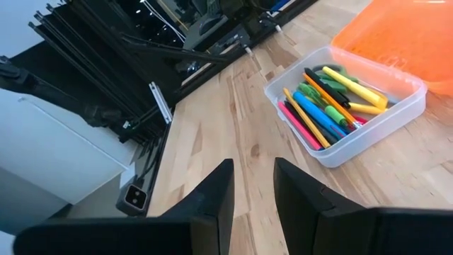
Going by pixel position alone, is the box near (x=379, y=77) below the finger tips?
no
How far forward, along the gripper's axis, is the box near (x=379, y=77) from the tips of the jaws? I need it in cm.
around 19.3 cm
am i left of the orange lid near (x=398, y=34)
yes
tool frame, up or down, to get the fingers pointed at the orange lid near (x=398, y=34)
up
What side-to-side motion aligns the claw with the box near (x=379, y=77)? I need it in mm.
right: 174 mm
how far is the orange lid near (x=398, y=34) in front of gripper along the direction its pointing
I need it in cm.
around 26.6 cm
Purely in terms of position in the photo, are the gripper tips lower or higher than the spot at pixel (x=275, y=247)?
higher
